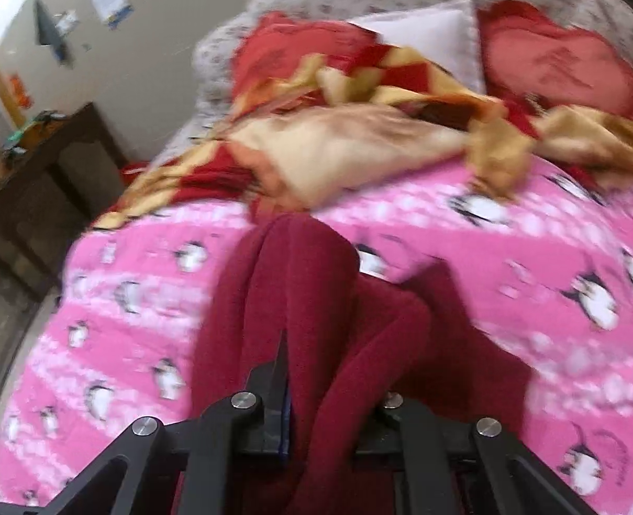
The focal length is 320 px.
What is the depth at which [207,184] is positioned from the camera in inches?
14.81

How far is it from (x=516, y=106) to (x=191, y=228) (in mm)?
395

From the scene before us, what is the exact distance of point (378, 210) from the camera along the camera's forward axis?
0.277 m

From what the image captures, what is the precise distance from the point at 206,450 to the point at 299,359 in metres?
0.036

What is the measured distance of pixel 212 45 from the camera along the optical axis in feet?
2.515

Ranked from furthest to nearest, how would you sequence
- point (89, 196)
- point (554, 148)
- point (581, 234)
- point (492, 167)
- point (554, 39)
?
1. point (89, 196)
2. point (554, 39)
3. point (554, 148)
4. point (492, 167)
5. point (581, 234)

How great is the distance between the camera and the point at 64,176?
5.759 feet

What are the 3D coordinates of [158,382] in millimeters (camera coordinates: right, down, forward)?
(-164, 130, 289)

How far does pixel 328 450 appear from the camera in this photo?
0.068 metres

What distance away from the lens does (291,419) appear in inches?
2.94

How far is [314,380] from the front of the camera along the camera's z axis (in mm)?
80

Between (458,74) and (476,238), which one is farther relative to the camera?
(458,74)

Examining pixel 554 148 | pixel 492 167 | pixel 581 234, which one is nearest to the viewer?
pixel 581 234

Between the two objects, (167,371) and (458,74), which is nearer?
(167,371)

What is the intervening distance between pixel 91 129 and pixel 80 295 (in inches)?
58.14

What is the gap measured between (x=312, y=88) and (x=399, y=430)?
461 millimetres

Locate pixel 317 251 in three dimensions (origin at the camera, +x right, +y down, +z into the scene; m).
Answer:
(0.000, -0.002, 0.105)

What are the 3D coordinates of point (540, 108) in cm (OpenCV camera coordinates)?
(29.9, -19.9, 32.1)

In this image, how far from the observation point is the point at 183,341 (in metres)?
0.299

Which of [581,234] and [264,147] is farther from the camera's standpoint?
[264,147]

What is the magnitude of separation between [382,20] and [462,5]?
0.191 meters

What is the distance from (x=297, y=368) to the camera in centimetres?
8.3

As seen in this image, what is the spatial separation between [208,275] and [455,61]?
2.042ft
